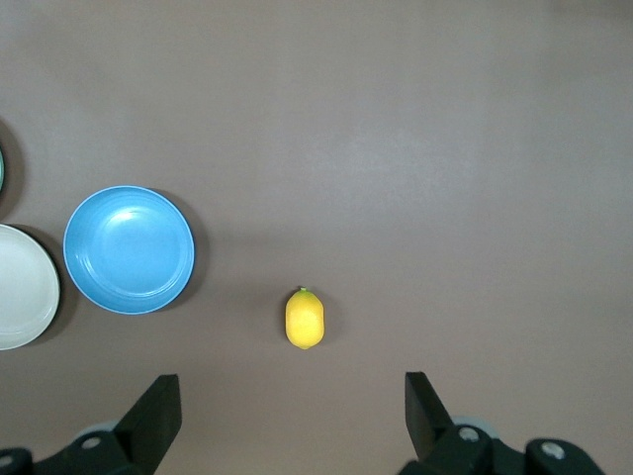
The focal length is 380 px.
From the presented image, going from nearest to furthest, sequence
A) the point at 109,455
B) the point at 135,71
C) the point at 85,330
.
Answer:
1. the point at 109,455
2. the point at 135,71
3. the point at 85,330

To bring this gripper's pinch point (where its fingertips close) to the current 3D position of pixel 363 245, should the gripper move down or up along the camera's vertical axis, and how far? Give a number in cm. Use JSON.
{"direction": "up", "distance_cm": 4.9}

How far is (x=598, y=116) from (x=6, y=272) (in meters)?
0.952

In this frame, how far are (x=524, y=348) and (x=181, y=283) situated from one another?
22.01 inches

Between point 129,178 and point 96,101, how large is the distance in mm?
126

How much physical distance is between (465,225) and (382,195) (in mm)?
140

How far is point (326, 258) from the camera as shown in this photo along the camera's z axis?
1.990 feet

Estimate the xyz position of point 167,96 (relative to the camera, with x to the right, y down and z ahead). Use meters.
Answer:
(-0.230, -0.217, 0.580)

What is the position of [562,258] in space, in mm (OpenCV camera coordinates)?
(390, 32, 608)

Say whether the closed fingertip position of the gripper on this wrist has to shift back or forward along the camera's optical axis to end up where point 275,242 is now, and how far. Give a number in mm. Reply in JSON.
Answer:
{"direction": "forward", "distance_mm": 440}

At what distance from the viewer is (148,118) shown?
0.583 m

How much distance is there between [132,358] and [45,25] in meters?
0.528

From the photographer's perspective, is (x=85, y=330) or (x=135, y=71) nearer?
(x=135, y=71)

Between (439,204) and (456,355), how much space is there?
0.248 meters

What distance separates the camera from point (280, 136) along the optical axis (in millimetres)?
587

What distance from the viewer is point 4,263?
59.1 cm

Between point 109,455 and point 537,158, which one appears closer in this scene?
point 109,455

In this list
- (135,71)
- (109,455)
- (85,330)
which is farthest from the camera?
(85,330)

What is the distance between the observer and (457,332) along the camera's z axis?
61.9cm

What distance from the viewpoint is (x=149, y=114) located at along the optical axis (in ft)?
1.909

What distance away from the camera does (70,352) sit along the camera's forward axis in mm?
617

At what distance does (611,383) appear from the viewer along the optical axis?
629 millimetres

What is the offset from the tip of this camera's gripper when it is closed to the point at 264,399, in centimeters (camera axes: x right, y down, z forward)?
(-7.8, 20.4, 46.3)

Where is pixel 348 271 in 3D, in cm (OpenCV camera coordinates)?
(4.7, 5.2, 60.9)

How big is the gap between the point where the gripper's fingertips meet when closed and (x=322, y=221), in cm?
44.6

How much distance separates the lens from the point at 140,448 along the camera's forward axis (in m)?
0.116

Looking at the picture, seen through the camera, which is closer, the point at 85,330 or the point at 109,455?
the point at 109,455
